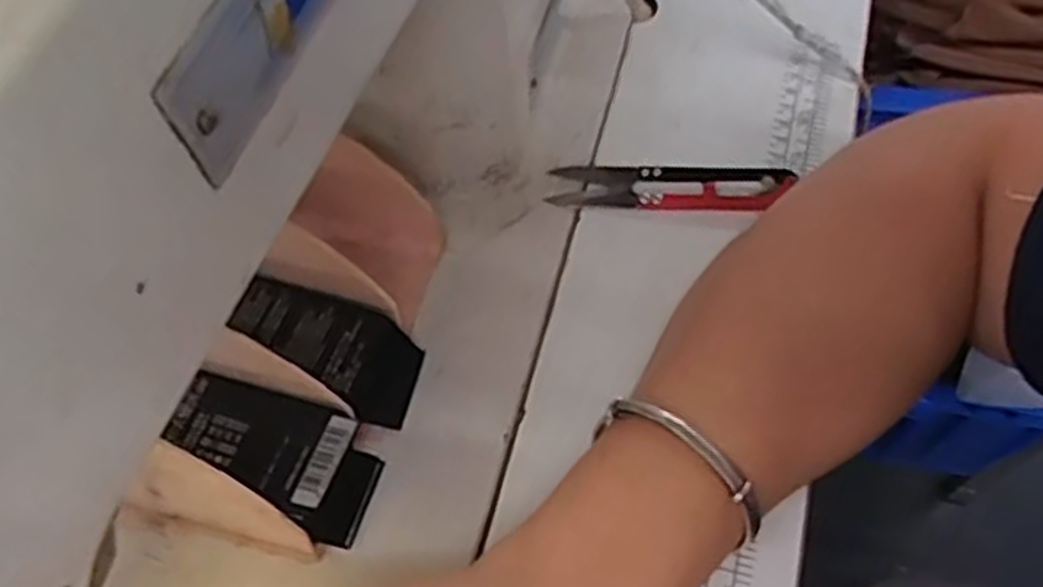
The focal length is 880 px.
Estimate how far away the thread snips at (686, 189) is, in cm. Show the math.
Opposite edges: (548, 175), (798, 179)
True size ≈ 10.8 cm
Apparent size = √((798 - 548)² + (179 - 175)²) = 250 px
Depth = focal length × true size / apparent size = 880 × 10.8 / 250 = 38.0 cm
